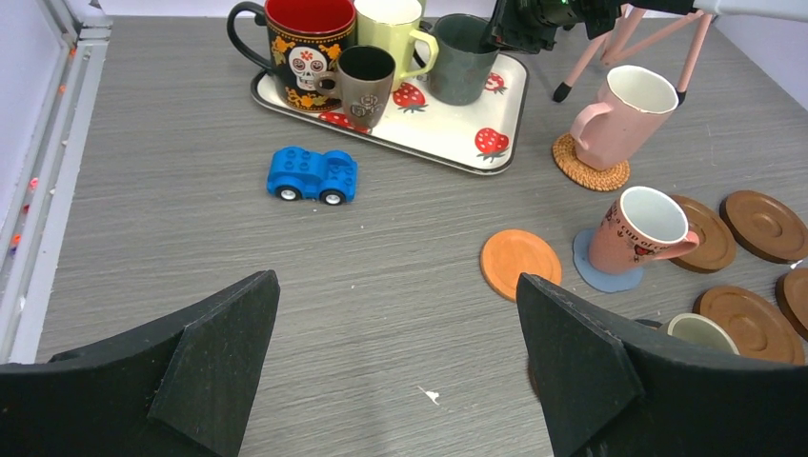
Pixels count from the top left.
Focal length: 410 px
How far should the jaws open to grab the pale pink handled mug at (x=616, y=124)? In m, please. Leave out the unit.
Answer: 0.077
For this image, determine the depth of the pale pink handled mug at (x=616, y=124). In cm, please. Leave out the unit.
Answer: 46.8
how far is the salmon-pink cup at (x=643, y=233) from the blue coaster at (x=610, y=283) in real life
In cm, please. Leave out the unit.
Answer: 8.8
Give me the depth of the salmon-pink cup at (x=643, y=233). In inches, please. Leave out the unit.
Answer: 15.1
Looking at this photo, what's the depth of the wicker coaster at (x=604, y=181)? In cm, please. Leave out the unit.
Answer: 53.5
